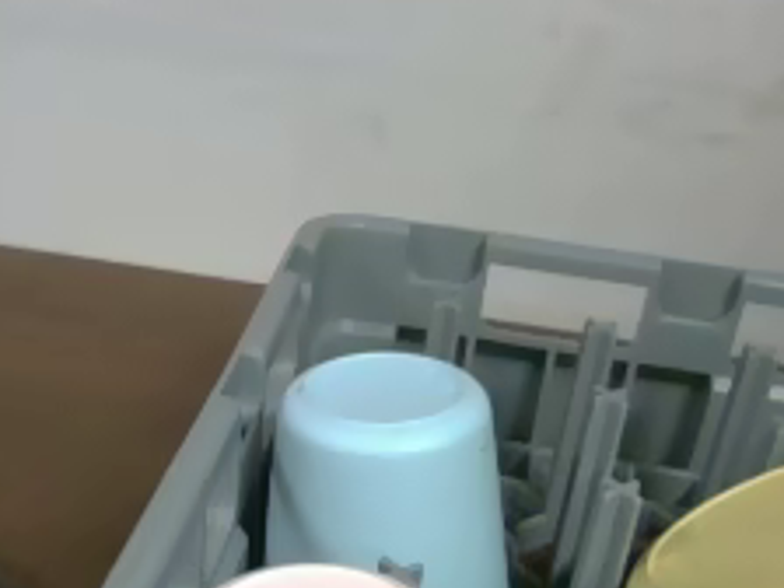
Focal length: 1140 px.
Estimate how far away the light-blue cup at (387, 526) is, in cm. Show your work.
Physical span ≈ 6.3 cm
Endpoints: (267, 526), (502, 526)
Apparent span = 502 − 267 = 235 px
Depth = focal length × physical span / apparent span = 1140 × 6.3 / 235 = 30.6 cm
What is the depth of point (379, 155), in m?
0.595
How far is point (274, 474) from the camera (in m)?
0.305
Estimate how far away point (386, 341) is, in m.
0.457
